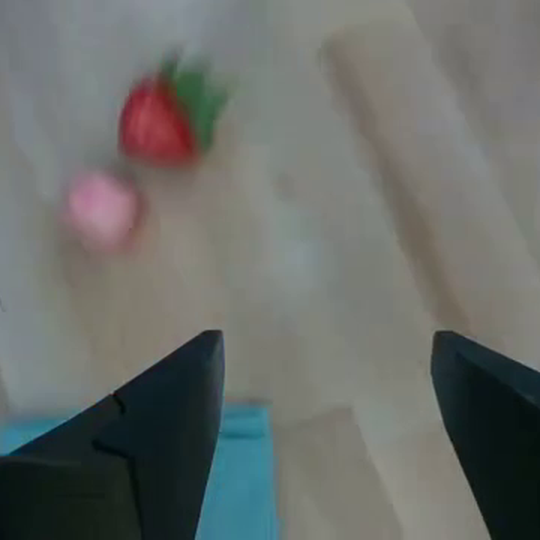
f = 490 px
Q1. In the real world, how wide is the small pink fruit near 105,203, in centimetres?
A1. Best guess: 3.2 cm.

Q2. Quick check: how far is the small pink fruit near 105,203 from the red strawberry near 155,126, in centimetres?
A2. They're about 3.9 cm apart.

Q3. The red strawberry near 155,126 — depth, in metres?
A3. Approximately 0.184 m.

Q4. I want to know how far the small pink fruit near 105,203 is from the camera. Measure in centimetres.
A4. 19.9 cm, roughly.

